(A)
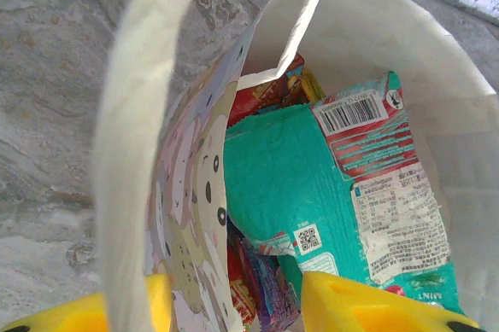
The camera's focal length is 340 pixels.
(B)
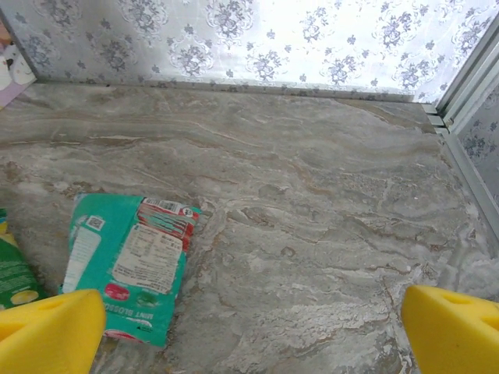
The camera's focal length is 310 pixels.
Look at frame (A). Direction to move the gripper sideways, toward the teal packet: right.
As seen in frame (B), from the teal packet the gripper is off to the right.
